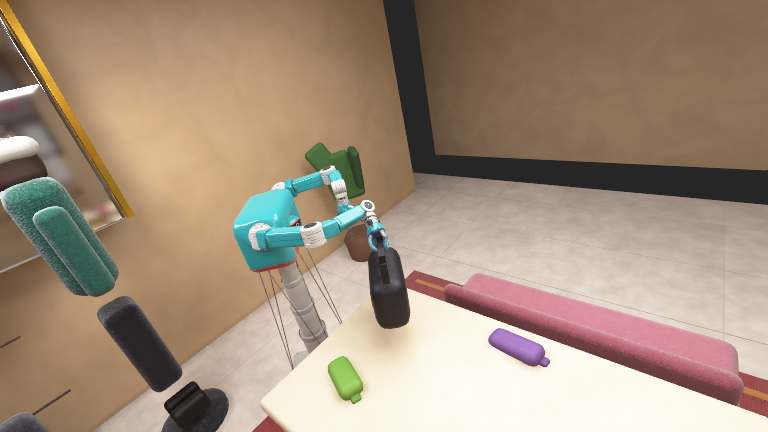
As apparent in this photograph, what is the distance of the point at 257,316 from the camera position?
10.738ft

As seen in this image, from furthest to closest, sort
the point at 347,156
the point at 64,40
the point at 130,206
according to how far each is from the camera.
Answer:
the point at 347,156 > the point at 130,206 > the point at 64,40

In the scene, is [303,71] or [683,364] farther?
[303,71]

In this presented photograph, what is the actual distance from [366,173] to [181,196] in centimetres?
209.3

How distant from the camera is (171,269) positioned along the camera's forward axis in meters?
2.733

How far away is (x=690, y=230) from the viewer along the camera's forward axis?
3107 millimetres

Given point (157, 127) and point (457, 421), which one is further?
point (157, 127)

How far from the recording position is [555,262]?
3095mm

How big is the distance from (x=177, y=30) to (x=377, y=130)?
228.1 centimetres

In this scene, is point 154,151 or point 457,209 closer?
point 154,151

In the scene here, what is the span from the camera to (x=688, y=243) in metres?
2.966

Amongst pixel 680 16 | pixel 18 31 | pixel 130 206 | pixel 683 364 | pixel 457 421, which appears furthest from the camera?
pixel 680 16

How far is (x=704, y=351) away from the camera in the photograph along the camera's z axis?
159.7 cm

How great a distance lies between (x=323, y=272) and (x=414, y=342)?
2254 mm

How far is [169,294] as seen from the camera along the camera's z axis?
2.751m

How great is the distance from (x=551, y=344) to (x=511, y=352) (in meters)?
0.176

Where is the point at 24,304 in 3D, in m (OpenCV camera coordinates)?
(-2.212, 0.544, 2.129)

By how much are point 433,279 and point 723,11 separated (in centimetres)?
385.0

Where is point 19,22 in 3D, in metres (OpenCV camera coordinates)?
(-2.041, -1.084, 1.938)

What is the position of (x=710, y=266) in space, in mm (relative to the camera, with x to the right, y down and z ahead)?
(2540, 393, 2692)

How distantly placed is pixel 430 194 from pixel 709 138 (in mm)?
3205

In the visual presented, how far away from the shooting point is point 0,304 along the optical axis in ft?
6.729

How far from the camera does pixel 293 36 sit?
322.1 centimetres
